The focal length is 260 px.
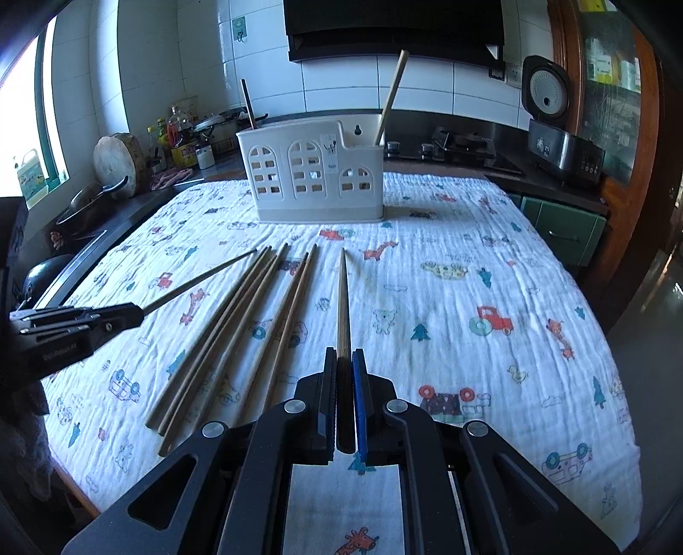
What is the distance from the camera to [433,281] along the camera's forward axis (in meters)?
0.251

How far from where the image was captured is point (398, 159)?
26.66 inches

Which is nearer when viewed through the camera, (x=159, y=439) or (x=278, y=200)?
(x=159, y=439)

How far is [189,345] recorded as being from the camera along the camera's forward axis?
0.211 metres

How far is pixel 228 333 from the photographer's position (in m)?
0.218

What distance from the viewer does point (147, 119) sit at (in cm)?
73.8

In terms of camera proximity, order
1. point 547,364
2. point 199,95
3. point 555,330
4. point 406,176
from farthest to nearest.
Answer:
point 199,95 > point 406,176 > point 555,330 > point 547,364

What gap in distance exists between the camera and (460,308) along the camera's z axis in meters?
0.223

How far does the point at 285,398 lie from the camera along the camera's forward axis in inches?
6.77

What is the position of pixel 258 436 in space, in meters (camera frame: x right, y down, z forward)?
(-0.023, 0.041, 0.063)

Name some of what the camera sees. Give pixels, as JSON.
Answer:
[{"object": "rice cooker", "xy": [550, 124]}, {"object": "pale chopstick", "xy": [342, 299]}]

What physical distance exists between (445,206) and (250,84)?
1.142m

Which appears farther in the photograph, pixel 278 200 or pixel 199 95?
pixel 199 95

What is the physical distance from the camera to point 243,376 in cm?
18.6

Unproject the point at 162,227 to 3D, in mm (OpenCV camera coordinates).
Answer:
(-358, -128, 432)

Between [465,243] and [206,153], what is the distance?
0.943 metres

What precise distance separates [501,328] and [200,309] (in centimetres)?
29.1

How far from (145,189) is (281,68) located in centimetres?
78.2
